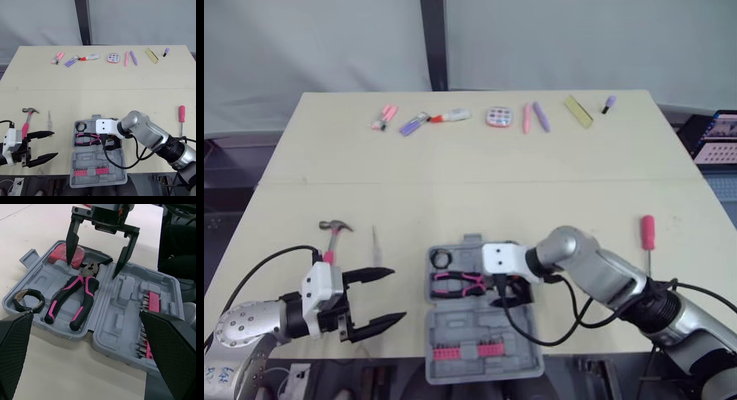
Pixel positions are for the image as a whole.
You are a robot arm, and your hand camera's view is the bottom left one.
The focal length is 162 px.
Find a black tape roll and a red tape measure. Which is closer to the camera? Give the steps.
Black tape roll: at (40, 302), depth ≈ 22.7 cm
Red tape measure: at (60, 255), depth ≈ 29.6 cm
Comparison: 22.7 < 29.6
Closer: black tape roll
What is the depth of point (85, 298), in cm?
23.0
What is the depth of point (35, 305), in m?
0.23
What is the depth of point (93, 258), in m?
0.33
